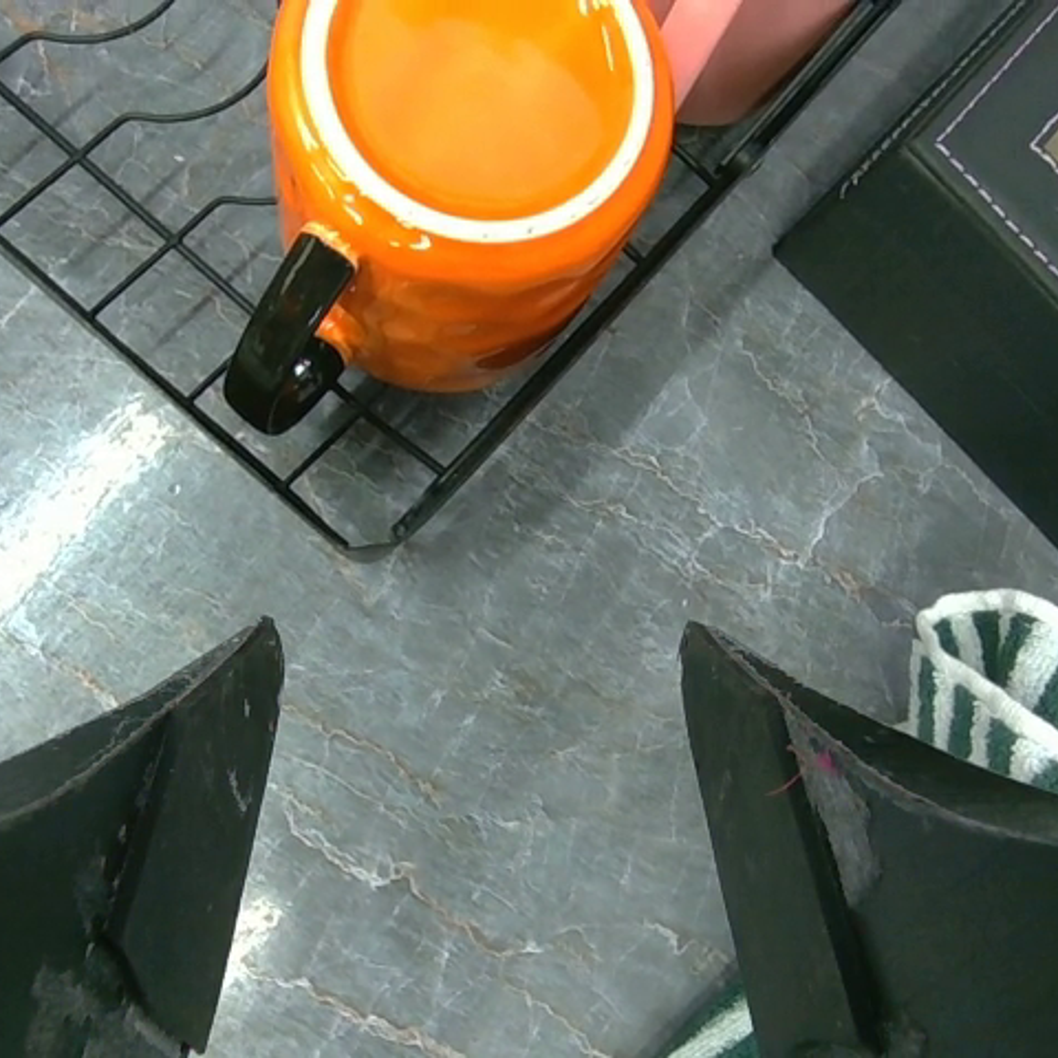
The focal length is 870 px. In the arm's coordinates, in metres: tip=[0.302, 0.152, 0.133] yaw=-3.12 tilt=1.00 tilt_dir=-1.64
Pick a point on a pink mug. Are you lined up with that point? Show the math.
Pink mug: at (719, 42)
Going straight down, the gripper lands at: (428, 647)
Gap right in the picture ≈ 0.060 m
Gap up in the picture ≈ 0.140 m
Picture right, in the arm's axes = (cos(yaw), sin(yaw)) = (cos(-3.12), sin(-3.12)) = (-1.000, -0.022)
Picture up, in the arm's axes = (-sin(yaw), cos(yaw)) = (0.022, -1.000)
Move = gap right * picture right + gap up * picture up = 0.060 * (-1.000, -0.022) + 0.140 * (0.022, -1.000) = (-0.057, -0.141) m
Target = tip + move = (0.302, 0.152) + (-0.057, -0.141) = (0.245, 0.011) m
Distance to move = sqrt((-0.057)^2 + (-0.141)^2) = 0.152 m
Lined up (within 0.02 m)? 0.152 >= 0.02, so no
